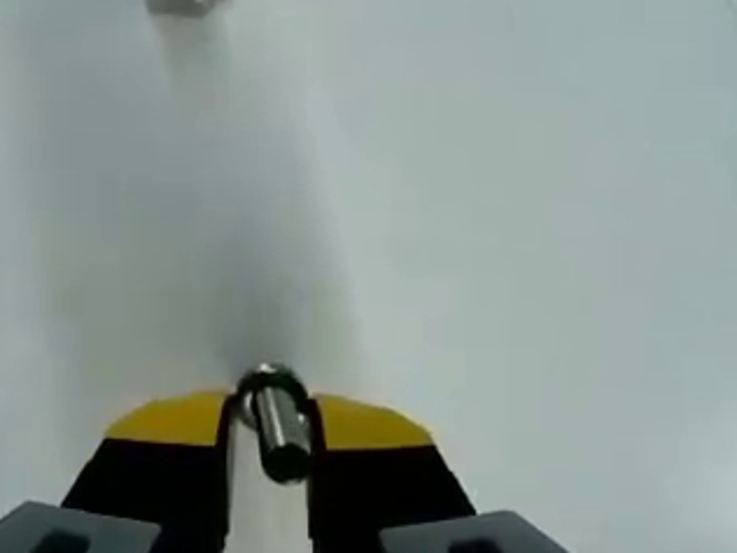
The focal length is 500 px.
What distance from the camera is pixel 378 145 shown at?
0.149m

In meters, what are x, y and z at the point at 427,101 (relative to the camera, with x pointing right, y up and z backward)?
(0.021, 0.056, -0.154)

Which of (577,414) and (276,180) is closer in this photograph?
(276,180)

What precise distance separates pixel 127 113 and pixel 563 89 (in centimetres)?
15.5

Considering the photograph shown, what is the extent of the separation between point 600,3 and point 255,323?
19.4 centimetres

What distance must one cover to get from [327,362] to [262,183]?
56 millimetres

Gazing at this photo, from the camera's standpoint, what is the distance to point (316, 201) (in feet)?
0.472

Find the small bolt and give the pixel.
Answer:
[278, 414]

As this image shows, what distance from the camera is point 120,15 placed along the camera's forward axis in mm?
129

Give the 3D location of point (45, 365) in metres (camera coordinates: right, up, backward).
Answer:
(-0.092, -0.030, -0.122)

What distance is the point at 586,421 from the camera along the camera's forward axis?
167 mm

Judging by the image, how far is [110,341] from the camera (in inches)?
5.02

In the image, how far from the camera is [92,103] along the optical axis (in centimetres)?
12.7

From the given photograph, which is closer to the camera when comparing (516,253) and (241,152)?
(241,152)

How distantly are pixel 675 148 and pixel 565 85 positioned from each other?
2.62 inches

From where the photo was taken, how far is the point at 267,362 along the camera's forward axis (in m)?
0.139

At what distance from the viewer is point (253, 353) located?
138 millimetres

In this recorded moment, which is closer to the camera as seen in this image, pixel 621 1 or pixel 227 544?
pixel 227 544
